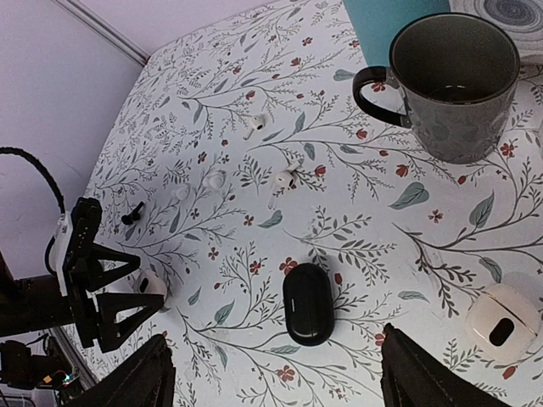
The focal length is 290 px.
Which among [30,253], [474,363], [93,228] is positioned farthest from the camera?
[30,253]

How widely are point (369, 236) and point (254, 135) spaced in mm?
183

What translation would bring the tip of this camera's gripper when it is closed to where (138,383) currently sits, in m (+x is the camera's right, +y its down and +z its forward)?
(-0.040, 0.001, -0.027)

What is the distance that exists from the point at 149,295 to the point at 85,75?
0.632 metres

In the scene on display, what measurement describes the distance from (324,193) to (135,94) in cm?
56.9

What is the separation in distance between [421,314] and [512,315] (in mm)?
69

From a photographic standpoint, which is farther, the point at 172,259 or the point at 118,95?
the point at 118,95

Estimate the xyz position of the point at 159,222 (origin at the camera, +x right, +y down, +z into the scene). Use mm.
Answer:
(-155, 29, 376)

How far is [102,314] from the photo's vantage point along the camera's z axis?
22.2 cm

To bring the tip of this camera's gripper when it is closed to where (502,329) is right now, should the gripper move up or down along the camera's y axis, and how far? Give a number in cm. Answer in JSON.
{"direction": "down", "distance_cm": 2.8}

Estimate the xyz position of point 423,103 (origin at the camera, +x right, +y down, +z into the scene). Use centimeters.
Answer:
(9.1, -5.9, 15.1)

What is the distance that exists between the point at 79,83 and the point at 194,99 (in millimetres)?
412

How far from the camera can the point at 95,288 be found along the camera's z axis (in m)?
0.279

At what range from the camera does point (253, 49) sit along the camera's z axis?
408mm

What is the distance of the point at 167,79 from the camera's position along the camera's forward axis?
1.754ft

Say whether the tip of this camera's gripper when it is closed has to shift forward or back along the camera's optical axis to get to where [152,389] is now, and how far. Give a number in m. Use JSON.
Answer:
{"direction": "back", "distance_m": 0.017}

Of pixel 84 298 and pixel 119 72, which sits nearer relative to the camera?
pixel 84 298

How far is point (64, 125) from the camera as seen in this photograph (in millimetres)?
569

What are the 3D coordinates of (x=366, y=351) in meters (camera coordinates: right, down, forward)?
(0.072, 0.114, 0.192)

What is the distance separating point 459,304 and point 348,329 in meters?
0.088

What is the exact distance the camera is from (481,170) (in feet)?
0.622

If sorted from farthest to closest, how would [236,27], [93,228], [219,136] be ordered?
[236,27], [219,136], [93,228]

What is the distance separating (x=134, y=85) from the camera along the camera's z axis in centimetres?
64.0

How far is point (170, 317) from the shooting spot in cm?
30.6

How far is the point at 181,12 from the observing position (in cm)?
51.5

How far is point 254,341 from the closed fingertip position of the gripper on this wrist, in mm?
168

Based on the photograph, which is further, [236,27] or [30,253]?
[30,253]
